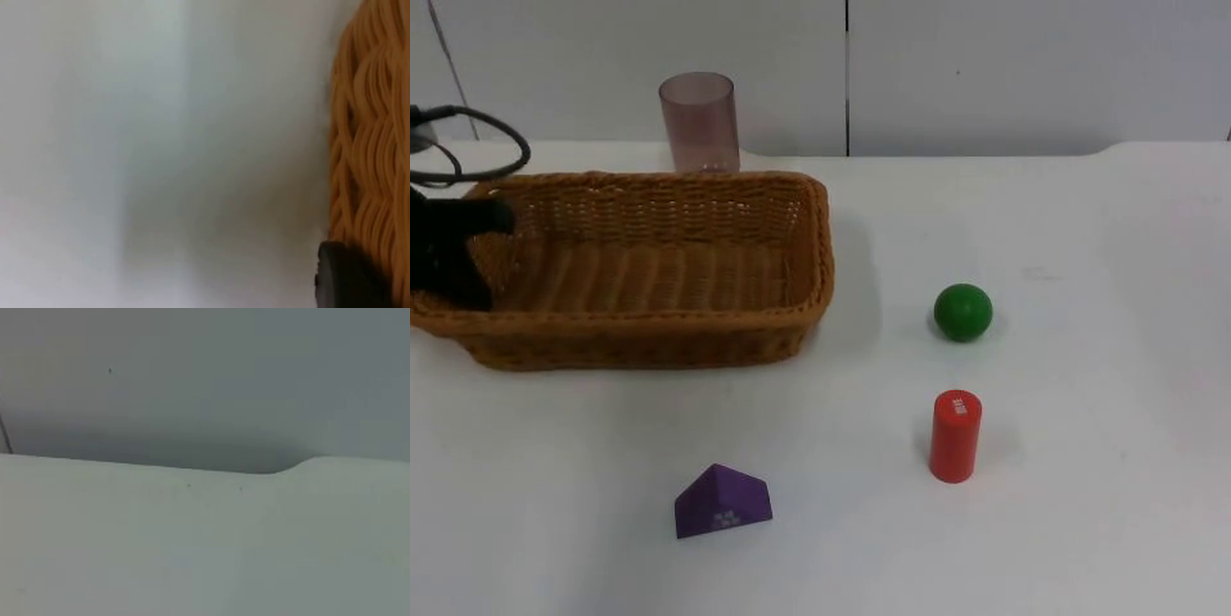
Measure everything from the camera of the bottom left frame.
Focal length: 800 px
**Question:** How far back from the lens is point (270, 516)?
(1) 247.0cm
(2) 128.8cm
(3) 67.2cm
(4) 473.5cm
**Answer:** 3

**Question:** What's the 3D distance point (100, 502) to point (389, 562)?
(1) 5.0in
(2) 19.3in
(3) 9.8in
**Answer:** 3

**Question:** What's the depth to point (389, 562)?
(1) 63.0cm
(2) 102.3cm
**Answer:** 1

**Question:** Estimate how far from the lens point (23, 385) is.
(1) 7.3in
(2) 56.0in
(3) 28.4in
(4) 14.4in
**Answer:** 3

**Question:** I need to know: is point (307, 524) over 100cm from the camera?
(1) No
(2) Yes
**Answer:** 1

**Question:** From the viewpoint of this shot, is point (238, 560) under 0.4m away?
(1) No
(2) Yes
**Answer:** 1

